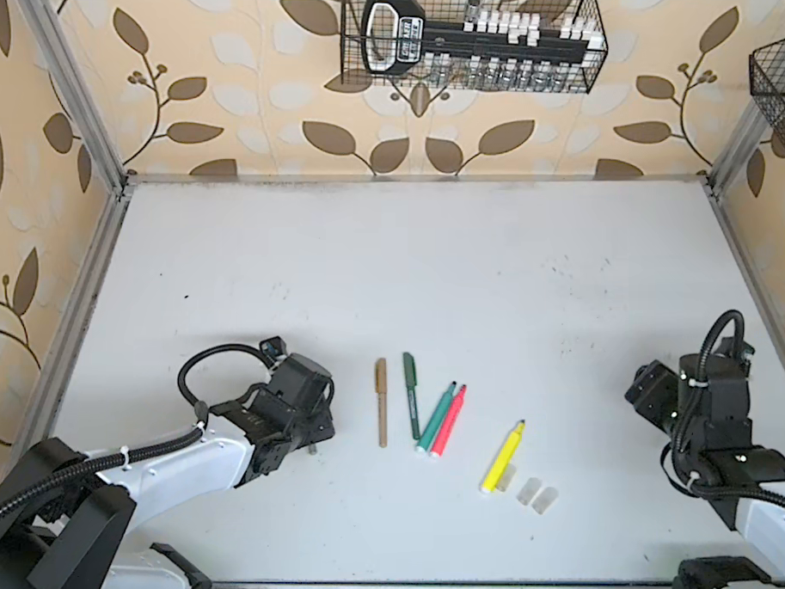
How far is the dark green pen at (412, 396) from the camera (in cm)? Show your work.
Real span: about 12.8 cm
Endpoints: (408, 353), (416, 438)
Apparent span = sqrt((416 - 408)^2 + (438 - 353)^2) = 85 px
Focal length: about 630 px
Distance from the camera = focal length * real span / apparent span = 630 * 12.8 / 85 = 94.9 cm
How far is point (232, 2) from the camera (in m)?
0.977
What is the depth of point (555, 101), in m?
1.132
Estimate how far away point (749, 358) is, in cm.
74.3
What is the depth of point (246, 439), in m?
0.620
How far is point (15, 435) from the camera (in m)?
0.954
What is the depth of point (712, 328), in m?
0.659
